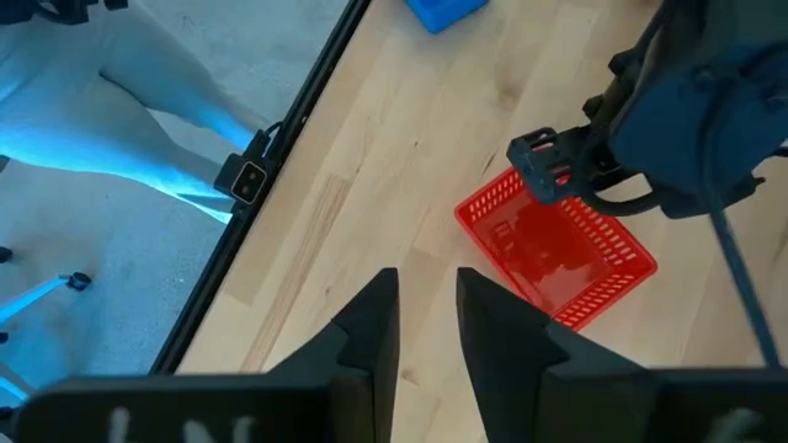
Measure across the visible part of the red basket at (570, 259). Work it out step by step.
Real span ~ 16.1 cm
Edge pixels: (501, 174), (610, 305)
Span in pixels = sqrt((610 - 501)**2 + (305 - 174)**2) = 170 px
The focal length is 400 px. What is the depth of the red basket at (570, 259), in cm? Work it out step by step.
Distance from the camera = focal length * real span / span in pixels = 400 * 16.1 / 170 = 37.9 cm
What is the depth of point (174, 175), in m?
0.897
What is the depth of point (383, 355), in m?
0.065
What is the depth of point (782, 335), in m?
0.365
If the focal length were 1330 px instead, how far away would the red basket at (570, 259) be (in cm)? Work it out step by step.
Distance from the camera = focal length * real span / span in pixels = 1330 * 16.1 / 170 = 126.0 cm
